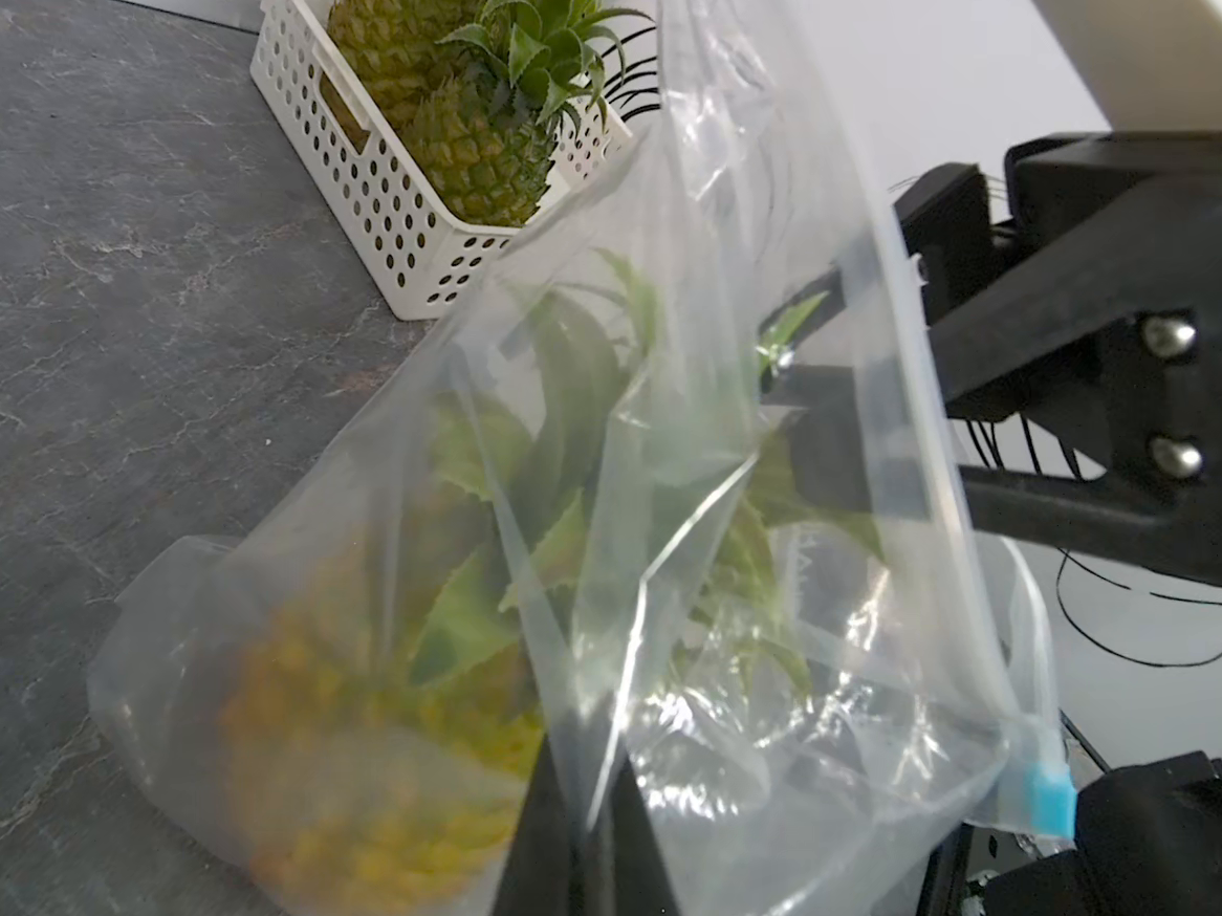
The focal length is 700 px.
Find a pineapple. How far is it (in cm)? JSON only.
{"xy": [539, 40], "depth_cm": 38.0}
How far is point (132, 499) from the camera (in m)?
0.27
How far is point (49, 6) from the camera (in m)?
0.43
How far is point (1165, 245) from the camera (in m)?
0.11
